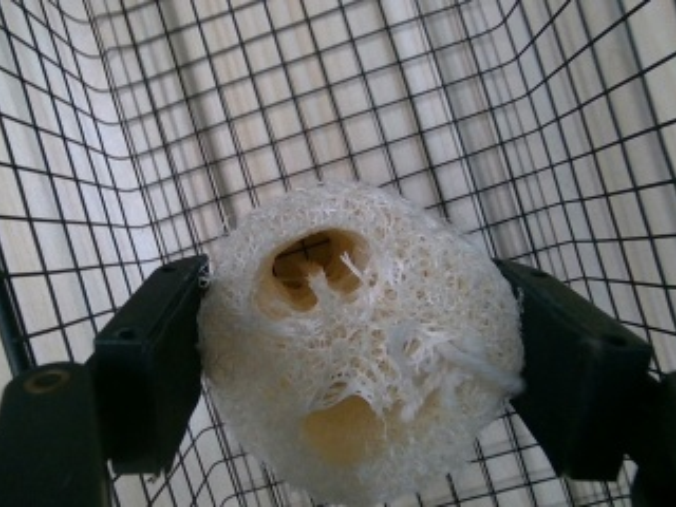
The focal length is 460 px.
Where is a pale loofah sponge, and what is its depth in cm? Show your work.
Location: (360, 313)
Edge pixels: (260, 457), (443, 224)
Span in the image = sqrt((443 - 260)^2 + (457 - 224)^2) = 296 px
Real span ≈ 5.3 cm
Depth = focal length * real span / span in the image = 460 * 5.3 / 296 = 8.2 cm
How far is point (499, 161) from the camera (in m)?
0.161
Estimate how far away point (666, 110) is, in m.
0.155
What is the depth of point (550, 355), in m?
0.075
